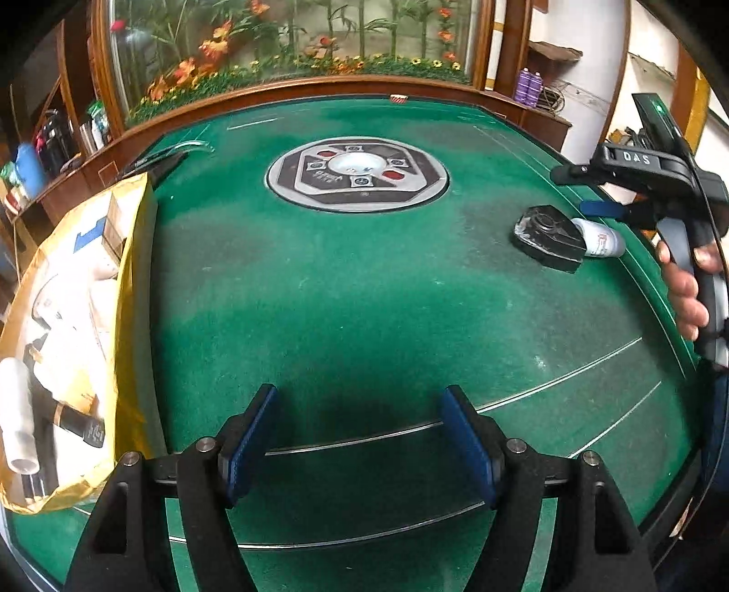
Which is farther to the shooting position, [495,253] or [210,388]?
[495,253]

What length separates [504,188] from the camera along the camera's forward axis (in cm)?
25.9

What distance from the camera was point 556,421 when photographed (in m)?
0.12

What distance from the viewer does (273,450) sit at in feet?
0.37

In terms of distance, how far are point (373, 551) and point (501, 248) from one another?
0.700ft

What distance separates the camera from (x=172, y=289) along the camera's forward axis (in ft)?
0.54

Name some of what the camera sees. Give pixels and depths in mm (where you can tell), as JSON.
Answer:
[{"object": "white bottle", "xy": [602, 239]}, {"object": "black angular holder", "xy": [546, 237], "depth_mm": 174}, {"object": "green tabletop", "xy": [364, 297], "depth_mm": 164}, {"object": "round grey emblem", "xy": [358, 177], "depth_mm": 249}, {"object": "yellow tray", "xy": [136, 272], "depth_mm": 135}]

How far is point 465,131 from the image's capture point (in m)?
0.38

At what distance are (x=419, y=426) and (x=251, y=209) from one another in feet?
0.70

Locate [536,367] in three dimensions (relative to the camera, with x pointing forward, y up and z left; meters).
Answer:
(0.137, -0.031, -0.102)

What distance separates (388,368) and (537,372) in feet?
0.29

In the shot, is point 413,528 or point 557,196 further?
point 557,196

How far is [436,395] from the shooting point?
5.08 inches

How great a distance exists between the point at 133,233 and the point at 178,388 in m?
0.11

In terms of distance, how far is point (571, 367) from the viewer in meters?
0.14

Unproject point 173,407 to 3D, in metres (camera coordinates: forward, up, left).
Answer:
(0.119, -0.050, 0.099)

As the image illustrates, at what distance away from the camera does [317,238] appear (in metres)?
0.19
